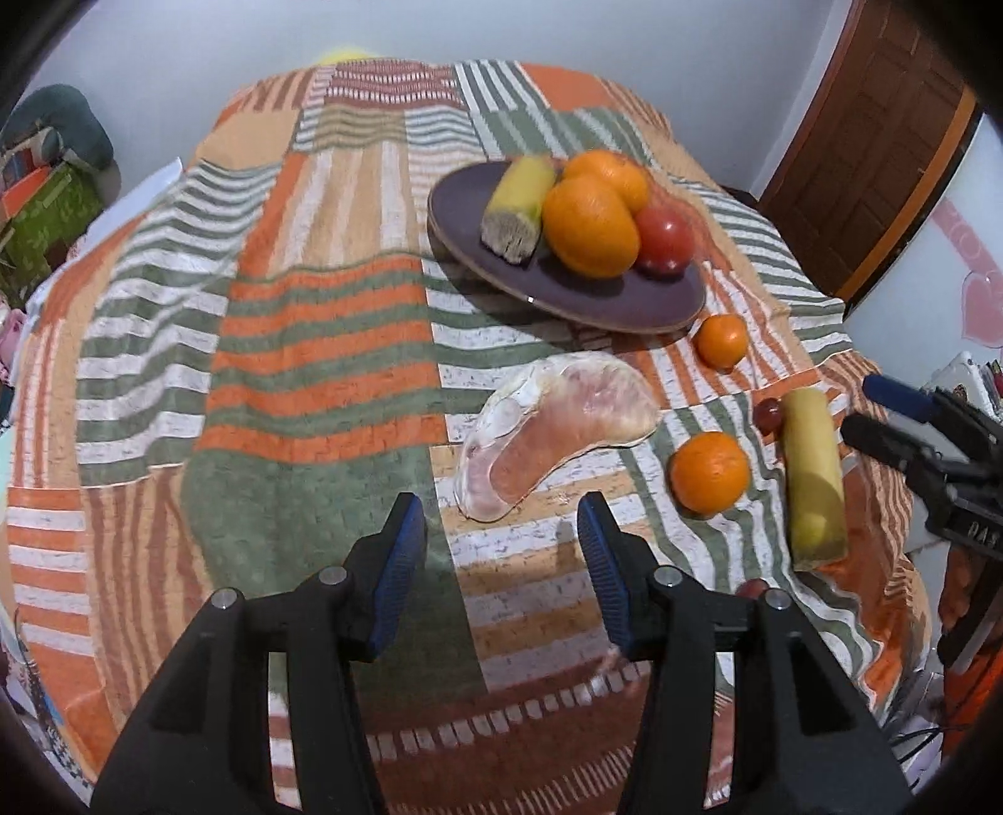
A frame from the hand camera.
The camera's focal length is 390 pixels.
(1) Sweeping the pink pomelo segment away from the dark red grape @ x=768, y=414 means moving it which way in the image, right or left?
Solution: Left.
(2) Which side should I shove the red tomato @ x=665, y=239 from, left or right, so it slides out of the frame across the closer side edge?
Solution: Left.
(3) Does a tool sliding straight from the dark red grape @ x=768, y=414 to the pink pomelo segment move toward the image's right edge?
Solution: No.
(4) Scanning upward from the bottom edge of the image, which of the red tomato @ x=665, y=239 or the pink pomelo segment do you hit first?
Solution: The pink pomelo segment.
